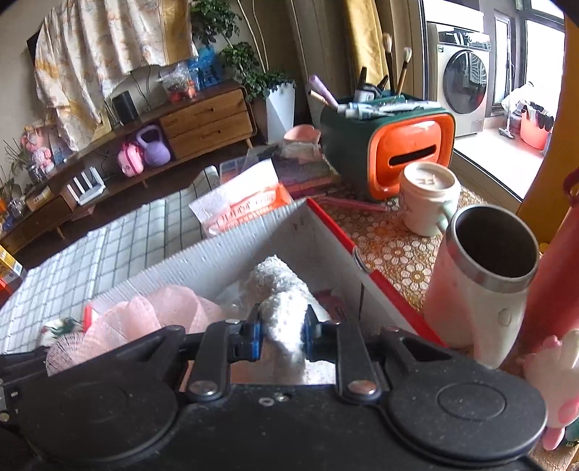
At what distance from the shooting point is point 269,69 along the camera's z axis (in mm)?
1352

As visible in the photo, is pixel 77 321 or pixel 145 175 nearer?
pixel 77 321

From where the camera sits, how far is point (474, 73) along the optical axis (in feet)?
3.75

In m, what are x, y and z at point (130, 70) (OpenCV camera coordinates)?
(-0.899, -1.023, 1.131)

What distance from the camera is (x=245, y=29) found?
115.6 centimetres

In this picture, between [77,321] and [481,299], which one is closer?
[481,299]

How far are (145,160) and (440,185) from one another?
160.8 centimetres

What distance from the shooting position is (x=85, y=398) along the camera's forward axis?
43mm

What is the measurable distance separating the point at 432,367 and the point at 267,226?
222 mm

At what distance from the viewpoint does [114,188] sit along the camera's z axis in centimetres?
143.5

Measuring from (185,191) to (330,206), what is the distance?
30.9 cm

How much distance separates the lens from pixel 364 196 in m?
0.39

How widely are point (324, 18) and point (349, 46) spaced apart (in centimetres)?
21.3

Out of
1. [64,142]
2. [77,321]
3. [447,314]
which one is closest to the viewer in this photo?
[447,314]

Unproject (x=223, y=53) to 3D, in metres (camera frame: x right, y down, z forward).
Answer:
(-0.366, -1.160, 1.293)

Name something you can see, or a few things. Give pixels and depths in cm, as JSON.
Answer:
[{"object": "steel tumbler", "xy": [485, 276], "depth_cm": 14.2}, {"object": "white mug", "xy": [428, 198], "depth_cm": 27.7}, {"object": "patterned desk", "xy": [383, 238], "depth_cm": 34.6}, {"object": "white fluffy cloth", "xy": [281, 297], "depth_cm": 13.9}]

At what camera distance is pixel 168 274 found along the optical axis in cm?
25.4

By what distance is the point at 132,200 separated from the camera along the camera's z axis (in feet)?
5.01
